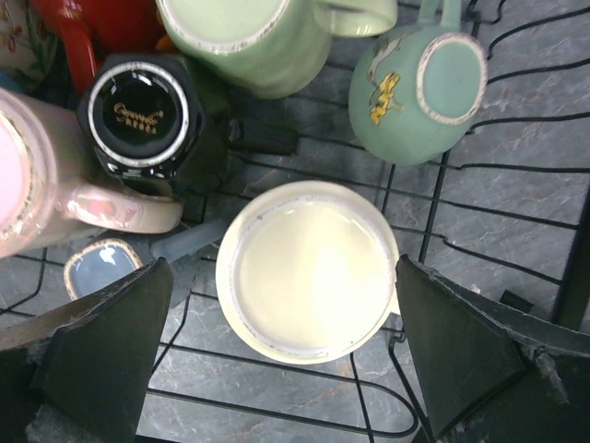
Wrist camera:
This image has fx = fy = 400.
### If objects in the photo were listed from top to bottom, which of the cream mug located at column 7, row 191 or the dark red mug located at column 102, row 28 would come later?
the cream mug

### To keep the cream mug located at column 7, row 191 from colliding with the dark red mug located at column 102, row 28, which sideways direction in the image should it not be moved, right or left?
right

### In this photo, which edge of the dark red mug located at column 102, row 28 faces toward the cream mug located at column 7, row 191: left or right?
left

